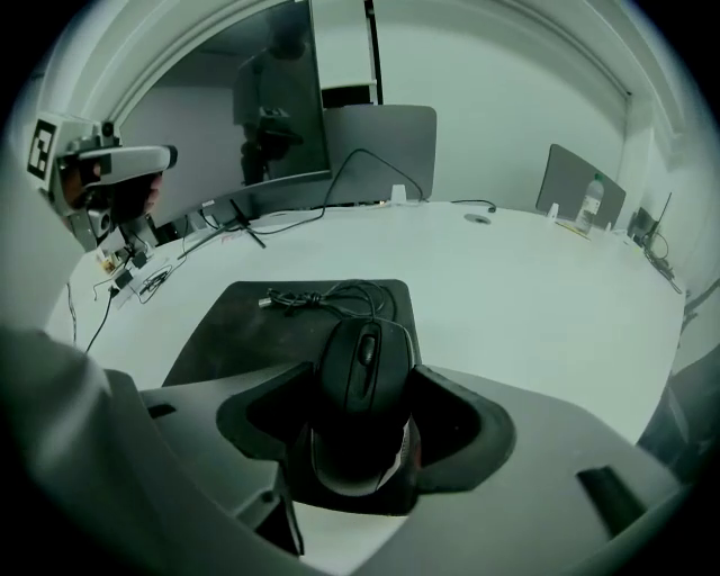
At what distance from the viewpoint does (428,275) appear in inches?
9.63

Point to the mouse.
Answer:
[362, 377]

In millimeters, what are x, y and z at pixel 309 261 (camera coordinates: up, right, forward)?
(42, -90, 291)

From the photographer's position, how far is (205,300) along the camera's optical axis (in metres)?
0.229

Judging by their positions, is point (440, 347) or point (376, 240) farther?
point (376, 240)

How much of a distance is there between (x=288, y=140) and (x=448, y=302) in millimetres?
370

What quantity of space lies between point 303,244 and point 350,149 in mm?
263

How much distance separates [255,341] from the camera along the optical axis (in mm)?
166

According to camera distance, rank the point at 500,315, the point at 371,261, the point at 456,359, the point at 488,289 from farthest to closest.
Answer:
the point at 371,261
the point at 488,289
the point at 500,315
the point at 456,359

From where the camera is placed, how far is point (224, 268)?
0.301m

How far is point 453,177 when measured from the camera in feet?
1.652

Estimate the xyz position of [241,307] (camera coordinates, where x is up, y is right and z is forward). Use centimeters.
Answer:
(-3.0, -16.4, 20.4)

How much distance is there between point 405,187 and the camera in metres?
0.403

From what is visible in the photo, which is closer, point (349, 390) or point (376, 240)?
point (349, 390)

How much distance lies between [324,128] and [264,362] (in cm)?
35.9

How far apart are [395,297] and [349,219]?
0.932ft

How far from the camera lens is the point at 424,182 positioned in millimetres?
393

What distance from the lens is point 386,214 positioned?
16.83 inches
